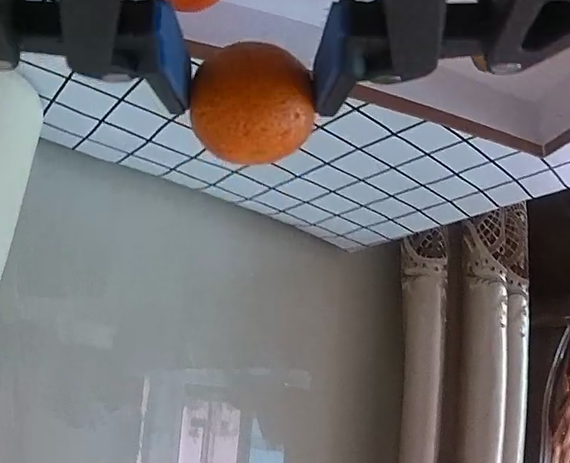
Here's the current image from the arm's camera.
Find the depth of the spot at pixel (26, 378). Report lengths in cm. ~44.4 cm
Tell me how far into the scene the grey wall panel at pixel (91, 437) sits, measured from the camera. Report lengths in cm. ~47.1 cm
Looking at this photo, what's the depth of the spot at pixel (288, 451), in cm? ~61.5 cm
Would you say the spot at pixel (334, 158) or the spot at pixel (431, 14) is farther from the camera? the spot at pixel (334, 158)
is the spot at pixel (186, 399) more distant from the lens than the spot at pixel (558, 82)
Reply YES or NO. YES
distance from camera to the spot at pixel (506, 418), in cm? ~66.0 cm
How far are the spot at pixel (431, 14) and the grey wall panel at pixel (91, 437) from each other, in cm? ~50.0 cm
